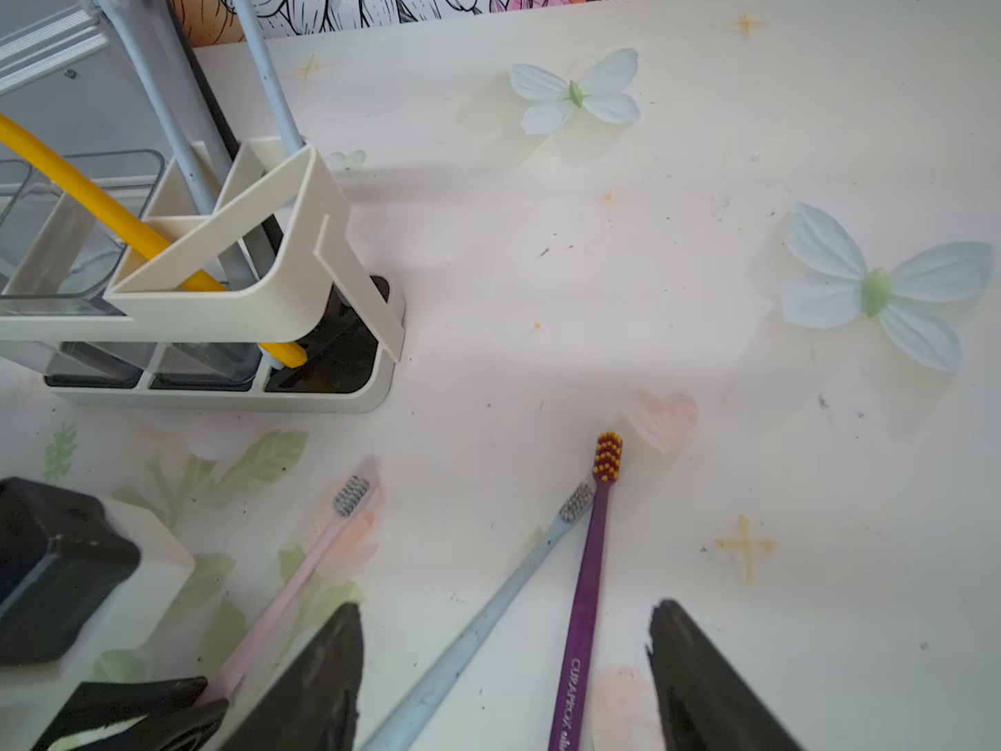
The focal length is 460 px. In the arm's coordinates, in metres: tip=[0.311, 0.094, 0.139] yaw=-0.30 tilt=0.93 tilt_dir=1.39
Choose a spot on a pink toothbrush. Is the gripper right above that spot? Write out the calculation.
Pink toothbrush: at (293, 583)
Spot straight below the gripper: (553, 611)
Error right in the picture ≈ -0.133 m
Error up in the picture ≈ 0.010 m
Picture right, in the arm's axes = (cos(yaw), sin(yaw)) = (cos(-0.30), sin(-0.30)) = (0.955, -0.296)
Picture up, in the arm's axes = (-sin(yaw), cos(yaw)) = (0.296, 0.955)
Move = error right × picture right + error up × picture up = -0.133 × (0.955, -0.296) + 0.010 × (0.296, 0.955) = (-0.124, 0.049) m
Goal = tip + move = (0.311, 0.094) + (-0.124, 0.049) = (0.187, 0.143) m
Distance to move = √((-0.124)² + 0.049²) = 0.133 m
Lined up (within 0.02 m)? 0.133 ≥ 0.02, so no
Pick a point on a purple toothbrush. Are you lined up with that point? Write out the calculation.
Purple toothbrush: at (587, 597)
Spot straight below the gripper: (553, 611)
Error right in the picture ≈ 0.017 m
Error up in the picture ≈ 0.006 m
Picture right, in the arm's axes = (cos(yaw), sin(yaw)) = (cos(-0.30), sin(-0.30)) = (0.955, -0.296)
Picture up, in the arm's axes = (-sin(yaw), cos(yaw)) = (0.296, 0.955)
Move = error right × picture right + error up × picture up = 0.017 × (0.955, -0.296) + 0.006 × (0.296, 0.955) = (0.018, 0.001) m
Goal = tip + move = (0.311, 0.094) + (0.018, 0.001) = (0.329, 0.095) m
Distance to move = √(0.018² + 0.001²) = 0.018 m
Lined up (within 0.02 m)? 0.018 < 0.02, so yes
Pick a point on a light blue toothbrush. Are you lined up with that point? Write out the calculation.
Light blue toothbrush: at (485, 612)
Spot straight below the gripper: (553, 611)
Error right in the picture ≈ -0.032 m
Error up in the picture ≈ -0.001 m
Picture right, in the arm's axes = (cos(yaw), sin(yaw)) = (cos(-0.30), sin(-0.30)) = (0.955, -0.296)
Picture up, in the arm's axes = (-sin(yaw), cos(yaw)) = (0.296, 0.955)
Move = error right × picture right + error up × picture up = -0.032 × (0.955, -0.296) + (-0.001) × (0.296, 0.955) = (-0.031, 0.009) m
Goal = tip + move = (0.311, 0.094) + (-0.031, 0.009) = (0.280, 0.103) m
Distance to move = √((-0.031)² + 0.009²) = 0.032 m
Lined up (within 0.02 m)? 0.032 ≥ 0.02, so no
